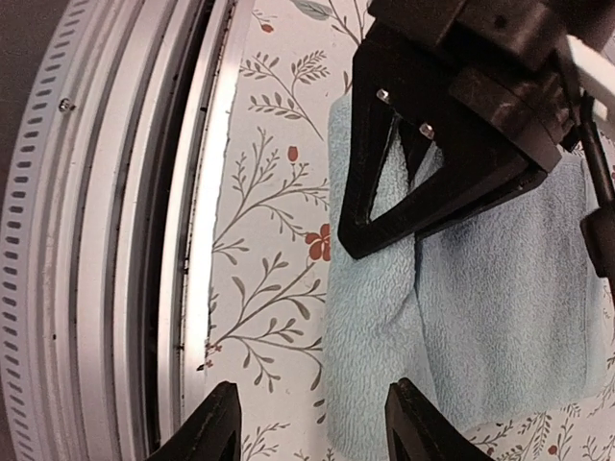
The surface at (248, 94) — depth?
17.3 centimetres.
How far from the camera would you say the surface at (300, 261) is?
16.4 centimetres.
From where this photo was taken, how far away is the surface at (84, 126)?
17.2 centimetres.
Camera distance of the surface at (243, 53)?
17.6 centimetres.
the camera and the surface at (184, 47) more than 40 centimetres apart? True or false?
False.
